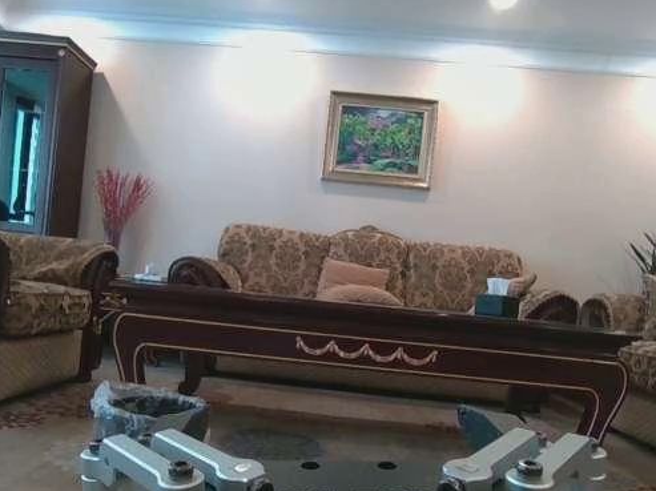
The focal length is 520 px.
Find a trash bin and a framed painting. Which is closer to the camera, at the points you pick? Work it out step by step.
Trash bin: pixel (135, 399), depth ≈ 119.8 cm
Framed painting: pixel (379, 139), depth ≈ 381.0 cm
Compare the depths: 119.8 < 381.0
Closer to the camera: trash bin
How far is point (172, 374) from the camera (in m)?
2.86
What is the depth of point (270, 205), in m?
3.86
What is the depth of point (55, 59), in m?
3.51
